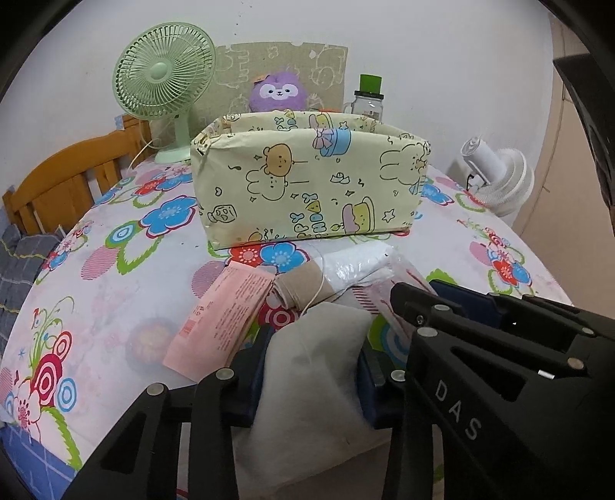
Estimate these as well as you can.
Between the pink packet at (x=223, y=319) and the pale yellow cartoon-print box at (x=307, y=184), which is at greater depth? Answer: The pale yellow cartoon-print box.
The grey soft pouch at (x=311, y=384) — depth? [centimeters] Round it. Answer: 8cm.
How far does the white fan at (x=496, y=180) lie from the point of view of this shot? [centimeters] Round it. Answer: 56cm.
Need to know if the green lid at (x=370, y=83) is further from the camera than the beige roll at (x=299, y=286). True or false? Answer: True.
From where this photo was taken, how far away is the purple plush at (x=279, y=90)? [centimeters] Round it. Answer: 43cm.
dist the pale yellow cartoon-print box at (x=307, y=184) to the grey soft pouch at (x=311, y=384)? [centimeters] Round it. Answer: 14cm.
